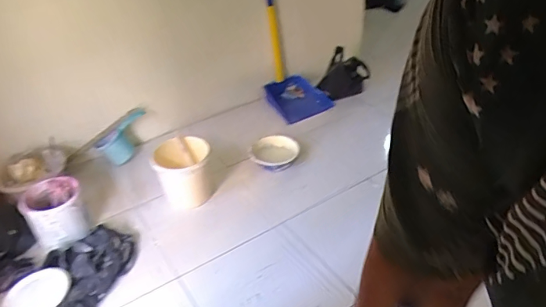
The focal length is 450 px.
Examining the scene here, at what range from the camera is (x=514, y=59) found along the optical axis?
0.207 meters

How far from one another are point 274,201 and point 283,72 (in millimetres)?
796

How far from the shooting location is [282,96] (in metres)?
2.121

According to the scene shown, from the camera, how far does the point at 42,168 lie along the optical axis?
62.53 inches

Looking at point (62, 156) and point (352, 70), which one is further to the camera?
point (352, 70)

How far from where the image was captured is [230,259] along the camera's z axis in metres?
1.399

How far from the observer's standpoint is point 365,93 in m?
2.113

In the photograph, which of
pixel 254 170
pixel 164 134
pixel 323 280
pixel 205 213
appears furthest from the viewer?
pixel 164 134

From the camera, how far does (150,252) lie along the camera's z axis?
55.81 inches

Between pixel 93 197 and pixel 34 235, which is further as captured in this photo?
pixel 93 197

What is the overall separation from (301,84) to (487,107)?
1.972 meters

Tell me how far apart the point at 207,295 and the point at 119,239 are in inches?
13.20

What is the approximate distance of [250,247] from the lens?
4.703 ft

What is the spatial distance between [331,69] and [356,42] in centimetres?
31.3

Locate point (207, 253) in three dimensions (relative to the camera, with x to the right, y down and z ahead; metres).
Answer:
(-0.208, 0.314, 1.420)

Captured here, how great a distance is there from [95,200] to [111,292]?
49.1cm

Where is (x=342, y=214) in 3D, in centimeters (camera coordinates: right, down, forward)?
(23.7, 20.8, 153.8)

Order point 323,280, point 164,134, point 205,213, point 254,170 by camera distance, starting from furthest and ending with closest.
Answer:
point 164,134 > point 254,170 > point 205,213 > point 323,280

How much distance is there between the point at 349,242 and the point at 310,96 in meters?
0.890

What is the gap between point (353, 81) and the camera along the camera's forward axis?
2115 mm

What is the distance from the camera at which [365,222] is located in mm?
1501

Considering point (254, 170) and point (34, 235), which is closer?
point (34, 235)

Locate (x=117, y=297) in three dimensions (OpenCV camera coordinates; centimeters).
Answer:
(-44.3, 41.0, 128.2)
